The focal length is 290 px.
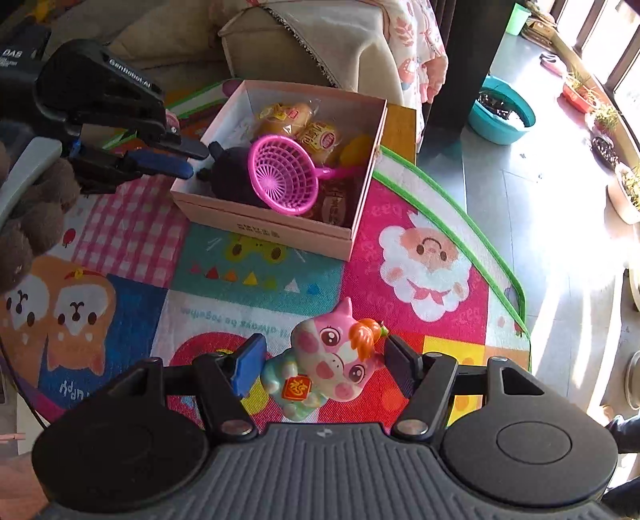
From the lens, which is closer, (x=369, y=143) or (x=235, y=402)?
(x=235, y=402)

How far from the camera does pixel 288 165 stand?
27.4 centimetres

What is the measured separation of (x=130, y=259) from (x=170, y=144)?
0.541 feet

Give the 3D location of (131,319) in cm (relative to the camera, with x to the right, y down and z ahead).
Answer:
(-20.8, 6.0, 29.0)

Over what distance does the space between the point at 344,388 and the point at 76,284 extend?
0.368 metres

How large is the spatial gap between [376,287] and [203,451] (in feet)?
0.924

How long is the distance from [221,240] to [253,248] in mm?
40

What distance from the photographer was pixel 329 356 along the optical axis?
120 millimetres

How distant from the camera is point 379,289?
0.312m

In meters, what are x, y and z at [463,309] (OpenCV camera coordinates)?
(0.174, 0.048, 0.305)

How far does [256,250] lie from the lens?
322 millimetres

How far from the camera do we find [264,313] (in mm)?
301

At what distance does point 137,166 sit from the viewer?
0.223 meters

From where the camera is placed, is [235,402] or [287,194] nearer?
[235,402]

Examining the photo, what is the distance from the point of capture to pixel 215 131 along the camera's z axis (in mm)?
307

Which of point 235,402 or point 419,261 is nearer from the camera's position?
point 235,402

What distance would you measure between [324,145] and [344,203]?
2.85 inches

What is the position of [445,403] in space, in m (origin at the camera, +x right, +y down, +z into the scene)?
(0.034, 0.035, 0.063)

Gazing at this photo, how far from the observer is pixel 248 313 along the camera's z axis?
30.1 centimetres

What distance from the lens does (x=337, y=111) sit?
33.0 cm

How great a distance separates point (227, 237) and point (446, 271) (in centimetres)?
25.8
